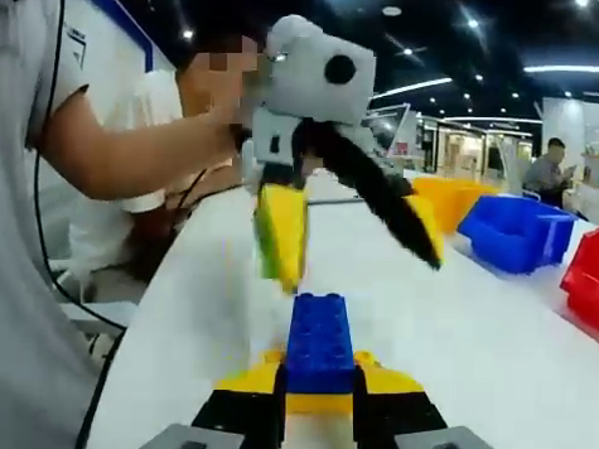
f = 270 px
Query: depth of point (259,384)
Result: 8.4 centimeters
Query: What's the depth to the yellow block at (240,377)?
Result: 8.7 centimeters
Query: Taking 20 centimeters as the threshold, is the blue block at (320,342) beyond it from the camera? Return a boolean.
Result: false
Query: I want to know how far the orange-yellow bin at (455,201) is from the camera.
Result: 36.8 centimeters
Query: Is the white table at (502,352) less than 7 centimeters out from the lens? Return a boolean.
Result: false
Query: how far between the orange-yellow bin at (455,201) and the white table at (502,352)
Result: 28.5 centimeters
